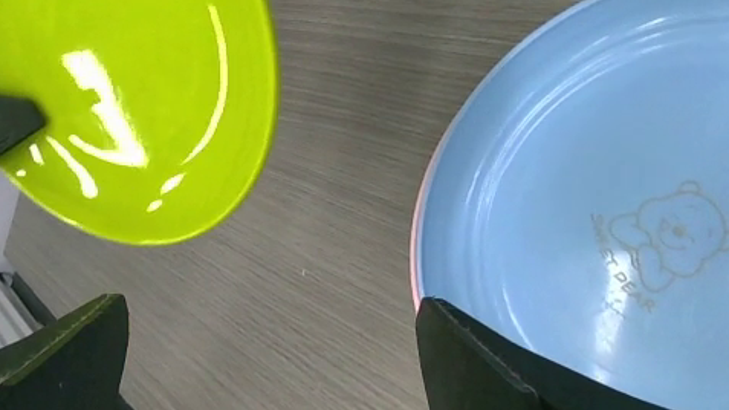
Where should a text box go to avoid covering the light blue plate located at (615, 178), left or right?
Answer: left
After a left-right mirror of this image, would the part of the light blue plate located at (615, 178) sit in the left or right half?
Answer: left
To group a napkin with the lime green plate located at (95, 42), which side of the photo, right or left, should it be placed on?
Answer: left
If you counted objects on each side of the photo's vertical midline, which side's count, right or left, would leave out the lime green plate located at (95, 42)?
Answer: right
